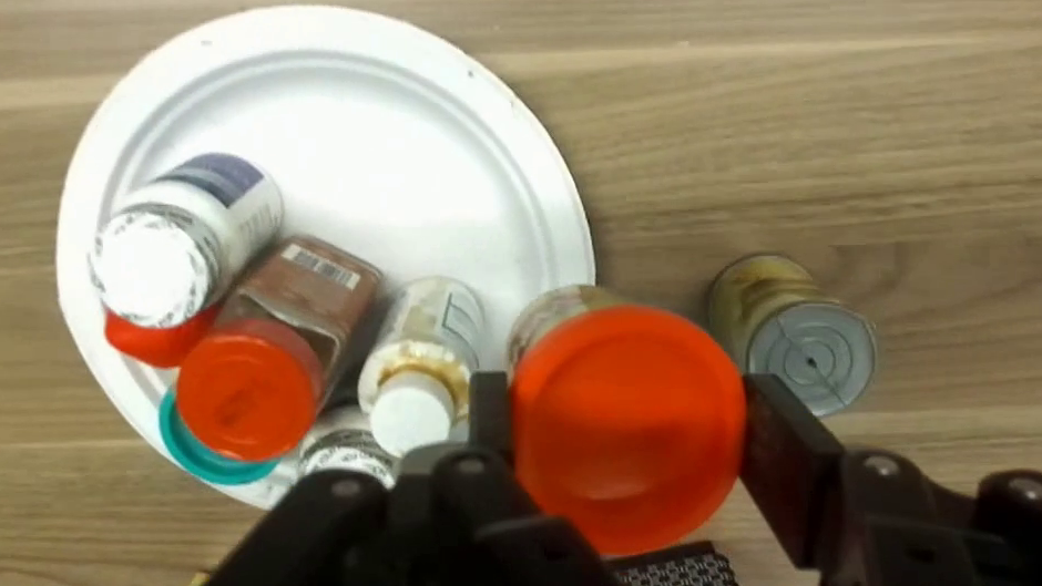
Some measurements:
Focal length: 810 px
**Question:** Exceeds 0.1 m in width: the white-capped bottle @ (182, 236)?
**Answer:** no

**Question:** Which sits further from the lens, the white plate @ (404, 147) or the orange lid @ (625, 386)?
**Answer:** the white plate

**Question:** Compute the depth of the white-capped bottle @ (182, 236) in camera coordinates. A rough figure will do.
**Answer:** 0.26 m

